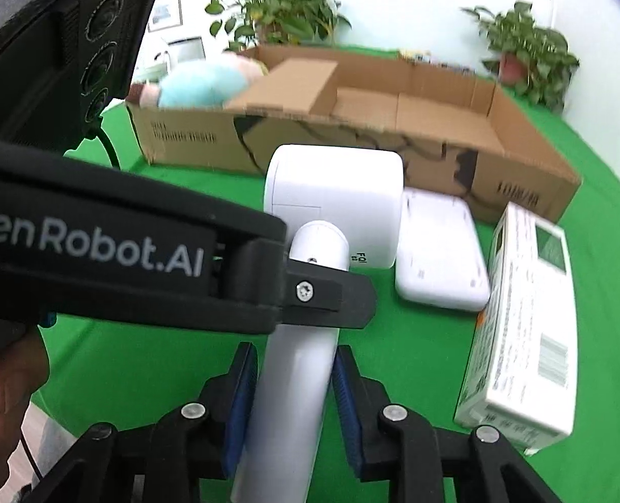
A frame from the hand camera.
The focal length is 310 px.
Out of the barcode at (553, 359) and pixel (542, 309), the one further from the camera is pixel (542, 309).
